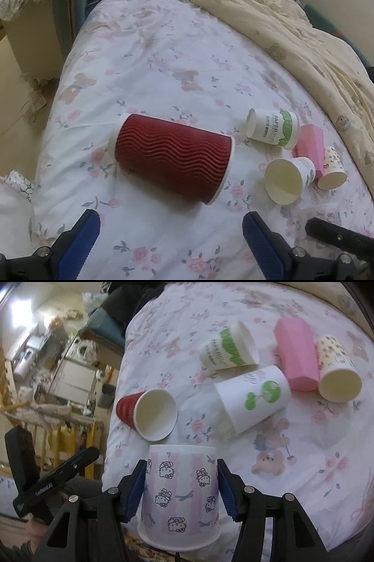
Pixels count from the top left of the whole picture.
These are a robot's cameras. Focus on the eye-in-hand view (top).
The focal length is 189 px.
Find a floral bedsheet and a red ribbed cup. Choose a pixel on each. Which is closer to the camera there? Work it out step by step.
Floral bedsheet: at (170, 57), depth: about 34.9 cm
Red ribbed cup: at (173, 157), depth: about 18.8 cm
Depths: 18.8 < 34.9
Closer: red ribbed cup
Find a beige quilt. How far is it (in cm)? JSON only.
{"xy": [307, 32], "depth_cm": 57.8}
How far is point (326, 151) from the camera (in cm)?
29.1
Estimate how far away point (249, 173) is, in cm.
28.0
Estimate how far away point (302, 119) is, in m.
0.37
